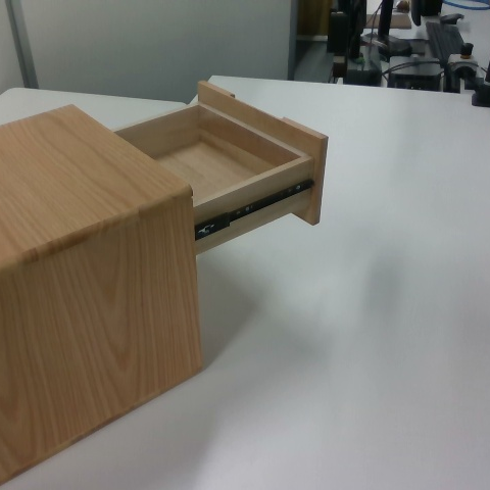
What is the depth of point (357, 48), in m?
1.045
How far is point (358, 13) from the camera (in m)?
0.955
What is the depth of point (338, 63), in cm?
97.2
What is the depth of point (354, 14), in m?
0.957
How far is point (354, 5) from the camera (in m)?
0.956
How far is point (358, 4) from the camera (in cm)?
98.1
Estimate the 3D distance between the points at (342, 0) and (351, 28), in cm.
4.5
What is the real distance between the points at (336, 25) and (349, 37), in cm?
4.0
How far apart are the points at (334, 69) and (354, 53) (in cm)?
10.1
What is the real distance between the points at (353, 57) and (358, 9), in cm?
9.6
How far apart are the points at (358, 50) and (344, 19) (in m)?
0.139
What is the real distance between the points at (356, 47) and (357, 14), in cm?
9.5
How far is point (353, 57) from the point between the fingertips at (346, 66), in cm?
4.3
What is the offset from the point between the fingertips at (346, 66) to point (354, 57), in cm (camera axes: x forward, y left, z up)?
2.9, -2.2, 2.4
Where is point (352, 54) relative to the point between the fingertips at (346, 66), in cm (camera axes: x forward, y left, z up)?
2.8, -1.8, 2.9
